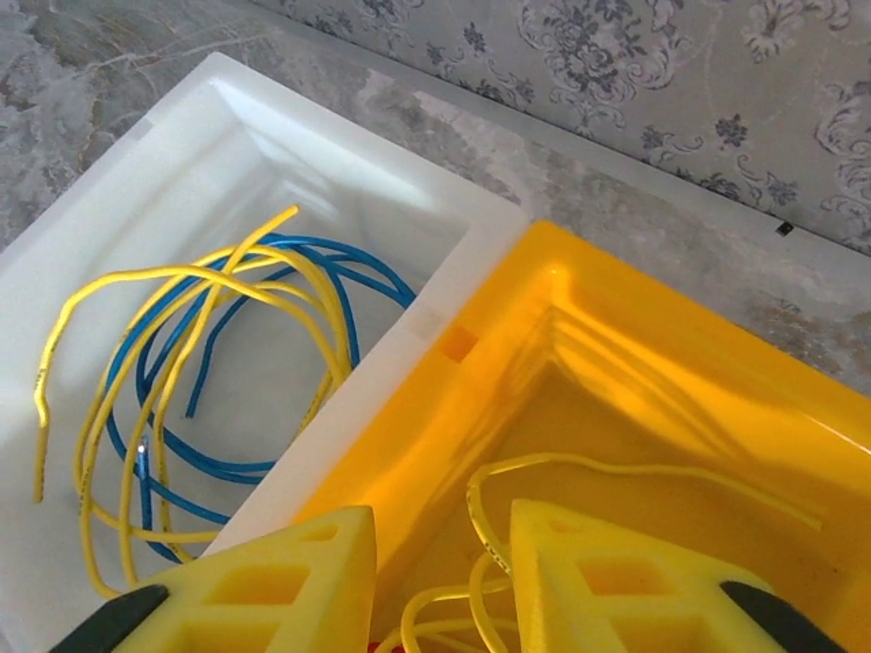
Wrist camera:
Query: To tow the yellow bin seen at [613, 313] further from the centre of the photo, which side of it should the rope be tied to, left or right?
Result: right
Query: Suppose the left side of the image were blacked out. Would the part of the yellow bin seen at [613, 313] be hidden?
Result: no
